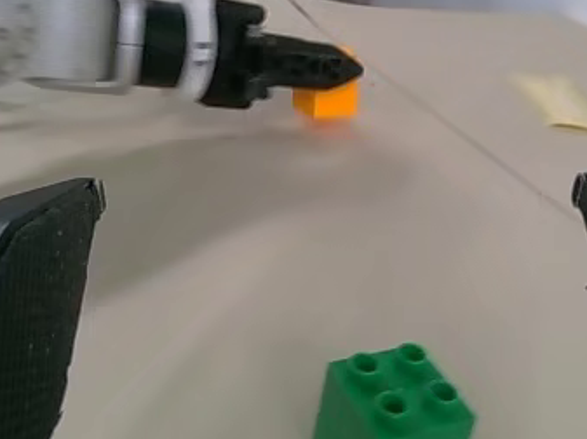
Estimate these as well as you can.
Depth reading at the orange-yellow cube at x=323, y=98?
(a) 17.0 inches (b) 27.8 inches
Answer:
(a)
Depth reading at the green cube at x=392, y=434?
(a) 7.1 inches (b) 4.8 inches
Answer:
(a)
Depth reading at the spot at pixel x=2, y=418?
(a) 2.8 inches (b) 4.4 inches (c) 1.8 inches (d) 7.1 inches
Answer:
(a)
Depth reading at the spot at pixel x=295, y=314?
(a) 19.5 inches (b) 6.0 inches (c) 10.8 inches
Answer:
(c)
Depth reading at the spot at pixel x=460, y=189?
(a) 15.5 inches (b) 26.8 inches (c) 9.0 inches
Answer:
(a)
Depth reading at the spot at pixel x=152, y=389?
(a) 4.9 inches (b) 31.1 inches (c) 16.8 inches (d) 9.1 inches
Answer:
(d)
